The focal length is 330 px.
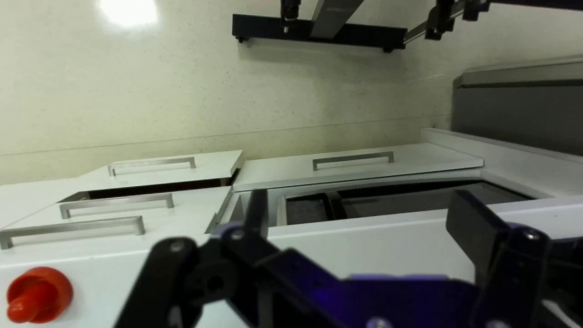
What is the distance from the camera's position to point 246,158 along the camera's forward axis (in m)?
1.339

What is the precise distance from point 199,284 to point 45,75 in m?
1.469

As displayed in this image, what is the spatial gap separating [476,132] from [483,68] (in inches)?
9.16

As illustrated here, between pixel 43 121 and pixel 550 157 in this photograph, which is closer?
pixel 550 157

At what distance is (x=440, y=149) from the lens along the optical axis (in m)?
1.140

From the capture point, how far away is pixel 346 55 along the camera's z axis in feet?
4.181

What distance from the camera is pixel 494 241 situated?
4.91 inches

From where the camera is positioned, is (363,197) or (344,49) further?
(344,49)

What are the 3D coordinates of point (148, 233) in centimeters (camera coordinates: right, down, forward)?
(-25.9, 12.2, 59.5)

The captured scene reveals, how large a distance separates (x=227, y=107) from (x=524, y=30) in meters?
1.187

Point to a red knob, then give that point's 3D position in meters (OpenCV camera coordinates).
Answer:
(38, 293), at (-0.342, 0.172, 0.449)

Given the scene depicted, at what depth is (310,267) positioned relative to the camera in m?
0.092

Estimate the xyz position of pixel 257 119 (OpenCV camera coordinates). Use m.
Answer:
(-0.142, -0.181, 1.309)

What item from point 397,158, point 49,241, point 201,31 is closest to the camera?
point 49,241

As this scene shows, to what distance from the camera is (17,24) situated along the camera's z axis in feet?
3.893

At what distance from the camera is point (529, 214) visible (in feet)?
1.601

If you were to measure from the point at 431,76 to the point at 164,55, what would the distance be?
1023 mm

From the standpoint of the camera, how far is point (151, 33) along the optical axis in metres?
1.216
